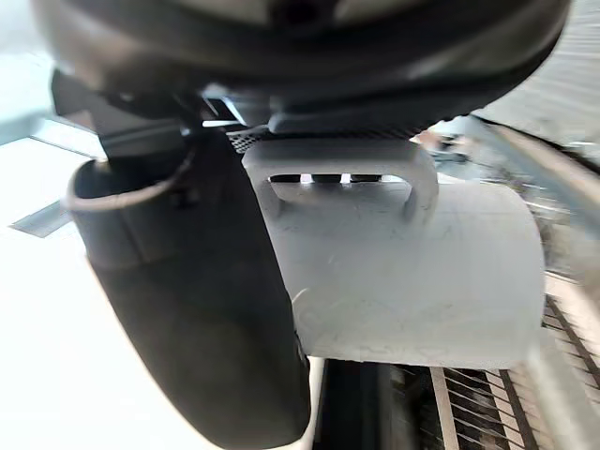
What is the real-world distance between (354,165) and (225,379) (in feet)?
0.205

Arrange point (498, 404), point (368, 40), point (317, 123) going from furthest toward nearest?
point (498, 404), point (317, 123), point (368, 40)

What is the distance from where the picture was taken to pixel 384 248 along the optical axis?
8.8cm

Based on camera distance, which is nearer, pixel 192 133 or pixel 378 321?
pixel 192 133

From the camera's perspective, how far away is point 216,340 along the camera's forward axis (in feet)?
0.201

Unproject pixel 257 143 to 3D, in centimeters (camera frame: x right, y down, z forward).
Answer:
(-1.3, -2.3, 7.9)

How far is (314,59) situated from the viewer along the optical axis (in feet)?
0.165

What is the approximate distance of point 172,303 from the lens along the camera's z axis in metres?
0.055

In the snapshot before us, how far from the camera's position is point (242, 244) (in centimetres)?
6.1

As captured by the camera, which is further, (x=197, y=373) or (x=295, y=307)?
(x=295, y=307)

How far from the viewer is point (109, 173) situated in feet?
0.168

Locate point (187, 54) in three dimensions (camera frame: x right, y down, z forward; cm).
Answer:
(-2.0, -2.9, 4.8)

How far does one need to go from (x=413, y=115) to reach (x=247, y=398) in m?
0.078

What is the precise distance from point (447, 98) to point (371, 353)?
0.240 ft

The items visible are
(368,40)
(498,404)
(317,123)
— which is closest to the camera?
(368,40)

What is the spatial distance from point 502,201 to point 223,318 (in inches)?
3.55

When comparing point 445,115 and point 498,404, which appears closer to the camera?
point 445,115

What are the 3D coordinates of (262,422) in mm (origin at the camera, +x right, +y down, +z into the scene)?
(-10, 50, 73)

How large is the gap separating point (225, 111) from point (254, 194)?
20 millimetres

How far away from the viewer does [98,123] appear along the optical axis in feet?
0.166

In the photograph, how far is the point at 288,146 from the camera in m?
0.079

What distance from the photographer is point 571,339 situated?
0.600 metres
